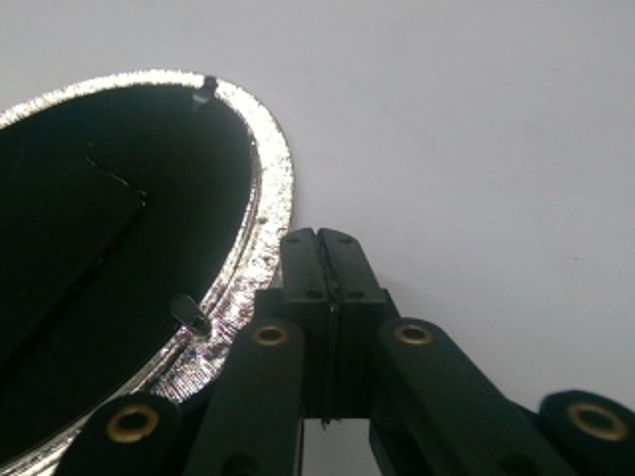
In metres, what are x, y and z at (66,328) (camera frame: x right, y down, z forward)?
(-0.057, 0.021, 0.094)

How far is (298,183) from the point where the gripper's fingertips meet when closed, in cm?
4.9

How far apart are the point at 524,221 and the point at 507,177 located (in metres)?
0.019

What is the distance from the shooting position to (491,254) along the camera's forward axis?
146mm

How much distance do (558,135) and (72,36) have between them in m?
0.217

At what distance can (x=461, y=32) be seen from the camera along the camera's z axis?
210 millimetres

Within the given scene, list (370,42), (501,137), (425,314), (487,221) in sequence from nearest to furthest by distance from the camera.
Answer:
(425,314) → (487,221) → (501,137) → (370,42)

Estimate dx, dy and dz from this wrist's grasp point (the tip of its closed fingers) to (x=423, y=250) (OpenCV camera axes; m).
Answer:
(0.036, -0.002, 0.031)

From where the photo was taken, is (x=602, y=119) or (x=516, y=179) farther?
(x=602, y=119)

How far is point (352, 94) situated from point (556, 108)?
3.32 inches

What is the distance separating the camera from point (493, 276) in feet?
0.463

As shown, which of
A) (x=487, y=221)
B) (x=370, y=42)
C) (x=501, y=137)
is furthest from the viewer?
(x=370, y=42)

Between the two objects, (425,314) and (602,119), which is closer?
(425,314)

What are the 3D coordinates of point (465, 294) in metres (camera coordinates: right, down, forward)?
(0.045, 0.017, 0.137)

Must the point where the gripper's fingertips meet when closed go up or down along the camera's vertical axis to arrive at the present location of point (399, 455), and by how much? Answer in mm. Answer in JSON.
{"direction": "down", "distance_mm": 26}

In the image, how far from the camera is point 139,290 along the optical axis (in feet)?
0.323

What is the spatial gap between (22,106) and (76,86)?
2.2cm

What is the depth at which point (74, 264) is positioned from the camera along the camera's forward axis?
0.109m

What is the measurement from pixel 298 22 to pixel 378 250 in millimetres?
129

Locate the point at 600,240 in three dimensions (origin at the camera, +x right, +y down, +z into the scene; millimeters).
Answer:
(94, 1, 152)

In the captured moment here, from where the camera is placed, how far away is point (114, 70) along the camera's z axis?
0.592ft

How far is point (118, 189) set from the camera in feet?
0.429

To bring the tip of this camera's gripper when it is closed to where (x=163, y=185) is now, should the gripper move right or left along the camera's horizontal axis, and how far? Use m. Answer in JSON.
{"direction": "left", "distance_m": 0.046}

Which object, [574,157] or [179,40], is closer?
[574,157]

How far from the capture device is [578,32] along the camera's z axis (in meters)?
0.217

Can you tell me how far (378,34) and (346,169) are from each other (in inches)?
3.40

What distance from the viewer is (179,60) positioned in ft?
0.611
